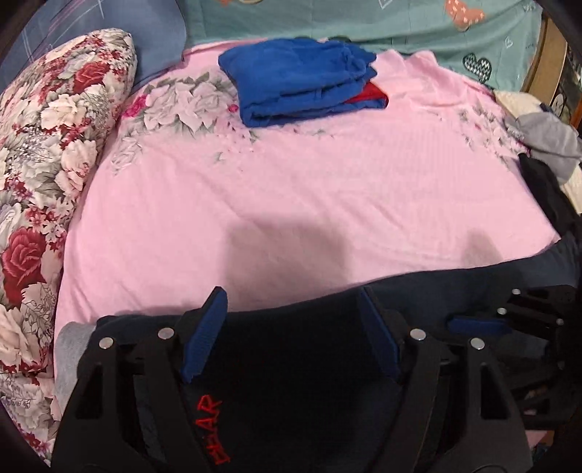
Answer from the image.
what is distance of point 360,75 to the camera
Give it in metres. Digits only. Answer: 0.228
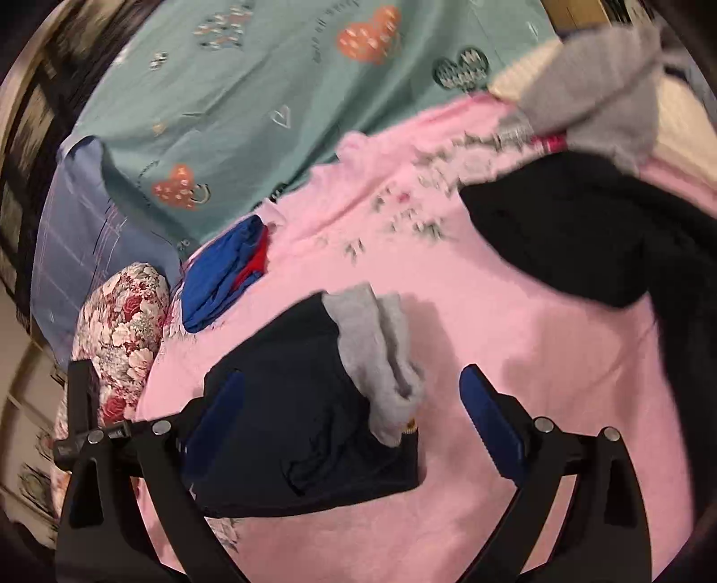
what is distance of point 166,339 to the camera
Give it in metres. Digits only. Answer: 0.532
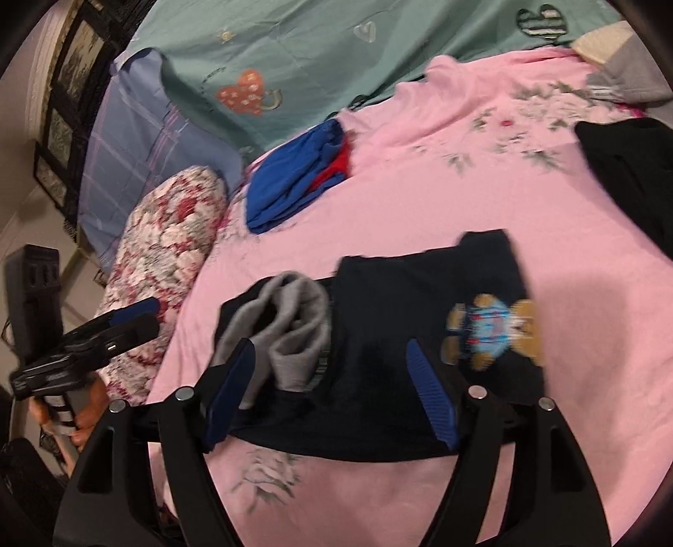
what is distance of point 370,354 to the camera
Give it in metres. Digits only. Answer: 0.168
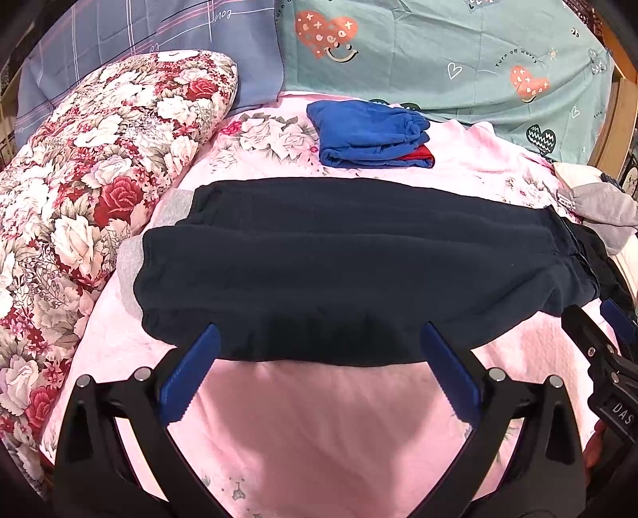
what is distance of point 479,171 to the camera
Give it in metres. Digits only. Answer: 0.400
